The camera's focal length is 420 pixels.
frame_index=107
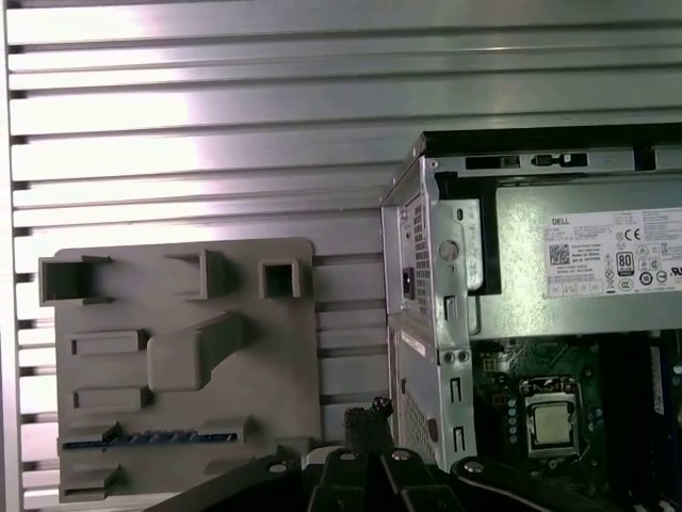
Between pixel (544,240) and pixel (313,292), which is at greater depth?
pixel (313,292)

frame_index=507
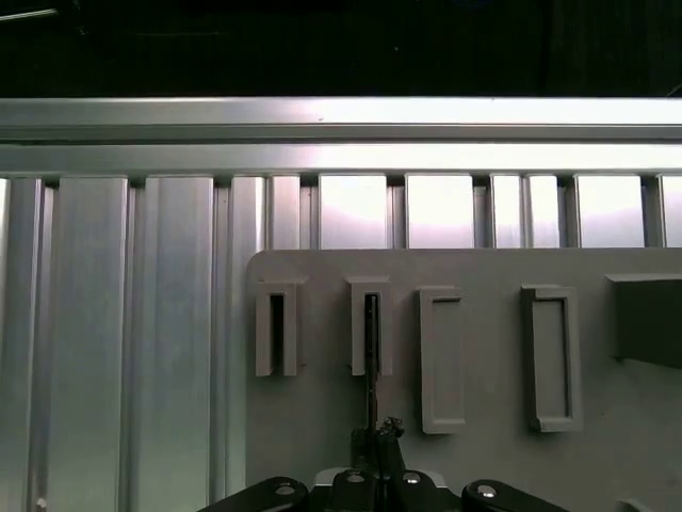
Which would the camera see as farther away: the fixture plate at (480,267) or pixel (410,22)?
pixel (410,22)

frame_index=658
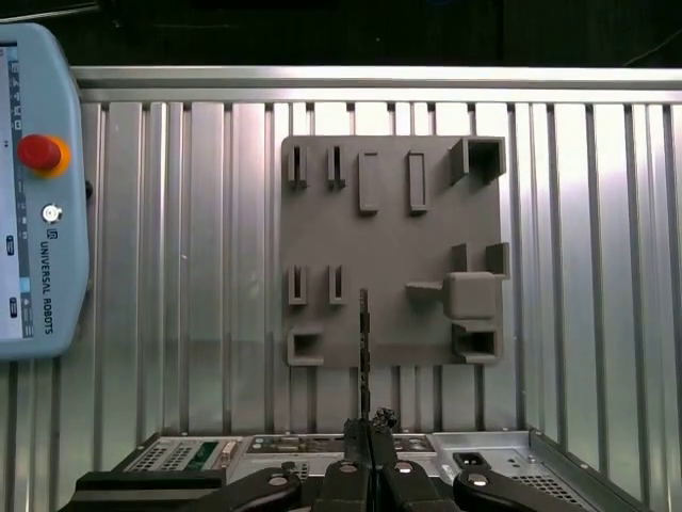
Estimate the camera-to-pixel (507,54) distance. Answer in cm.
120.0 cm

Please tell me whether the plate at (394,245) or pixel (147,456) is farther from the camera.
the plate at (394,245)

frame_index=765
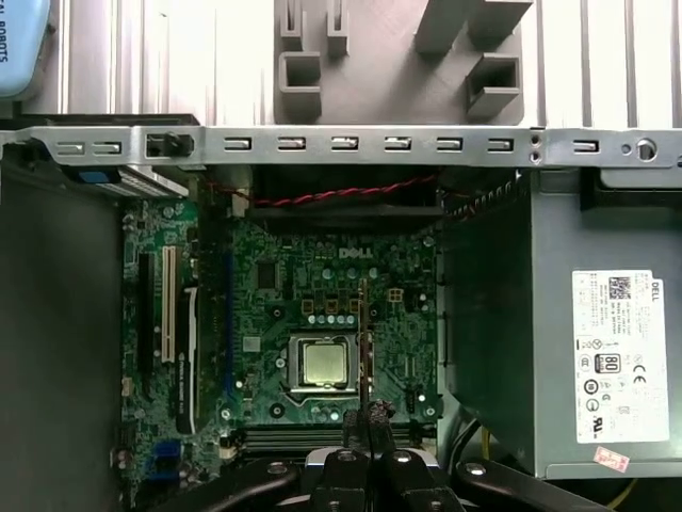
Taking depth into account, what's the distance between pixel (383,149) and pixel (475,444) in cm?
26.9 cm

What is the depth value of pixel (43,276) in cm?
23.5 cm

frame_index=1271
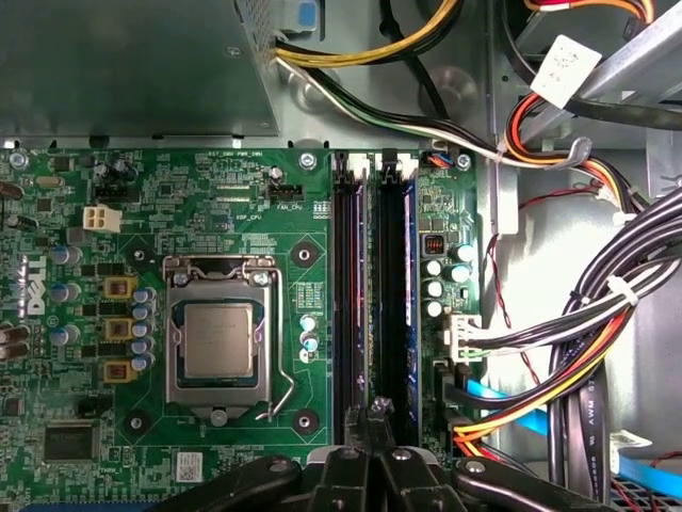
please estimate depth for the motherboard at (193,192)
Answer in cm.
19.4 cm

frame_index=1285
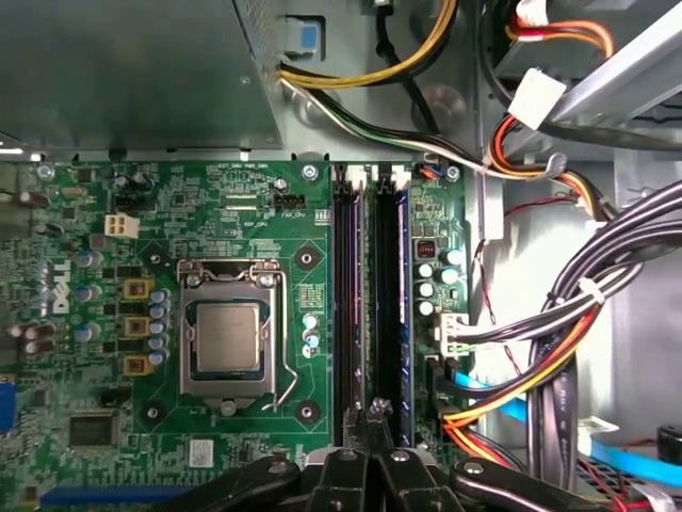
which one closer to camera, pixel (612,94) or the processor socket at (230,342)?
pixel (612,94)

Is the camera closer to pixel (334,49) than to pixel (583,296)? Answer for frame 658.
no

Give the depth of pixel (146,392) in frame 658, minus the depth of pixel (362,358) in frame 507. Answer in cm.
22.8 cm

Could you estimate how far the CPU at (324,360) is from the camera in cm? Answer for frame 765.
32.2 cm

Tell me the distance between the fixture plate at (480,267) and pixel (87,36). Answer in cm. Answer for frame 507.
116.6 cm

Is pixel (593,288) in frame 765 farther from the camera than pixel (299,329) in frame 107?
no

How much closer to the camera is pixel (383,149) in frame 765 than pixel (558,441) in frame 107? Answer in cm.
17.0 cm

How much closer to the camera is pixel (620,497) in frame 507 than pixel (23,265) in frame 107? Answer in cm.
17.9 cm

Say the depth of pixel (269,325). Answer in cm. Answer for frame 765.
32.7 cm

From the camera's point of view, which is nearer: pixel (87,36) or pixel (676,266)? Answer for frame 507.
pixel (676,266)

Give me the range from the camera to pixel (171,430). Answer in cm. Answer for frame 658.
38.9 cm

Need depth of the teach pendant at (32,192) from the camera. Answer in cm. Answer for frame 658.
36.1 cm

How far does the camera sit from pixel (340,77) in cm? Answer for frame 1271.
20.9 cm

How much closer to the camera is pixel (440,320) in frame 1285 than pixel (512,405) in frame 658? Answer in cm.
21.0 cm

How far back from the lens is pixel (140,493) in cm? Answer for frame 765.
31.3 cm

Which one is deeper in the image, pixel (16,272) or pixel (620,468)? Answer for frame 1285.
pixel (16,272)

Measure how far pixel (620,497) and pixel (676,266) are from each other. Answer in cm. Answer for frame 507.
10.4 cm

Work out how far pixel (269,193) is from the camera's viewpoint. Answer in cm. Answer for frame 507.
19.2 cm

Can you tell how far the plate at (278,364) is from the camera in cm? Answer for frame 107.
35.5 cm

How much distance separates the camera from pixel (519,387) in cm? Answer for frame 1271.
20.0 cm

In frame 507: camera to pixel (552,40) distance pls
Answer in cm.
102.2 cm

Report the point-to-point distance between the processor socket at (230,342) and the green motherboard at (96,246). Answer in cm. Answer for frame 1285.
8.1 cm

